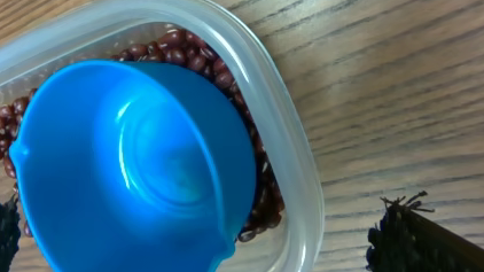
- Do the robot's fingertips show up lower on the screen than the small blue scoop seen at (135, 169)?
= Yep.
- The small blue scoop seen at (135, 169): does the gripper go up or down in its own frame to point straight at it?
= Down.
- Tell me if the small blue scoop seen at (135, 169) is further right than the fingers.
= Nope.
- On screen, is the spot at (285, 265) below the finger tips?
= Yep.
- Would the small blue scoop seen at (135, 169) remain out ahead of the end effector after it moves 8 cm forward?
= Nope.
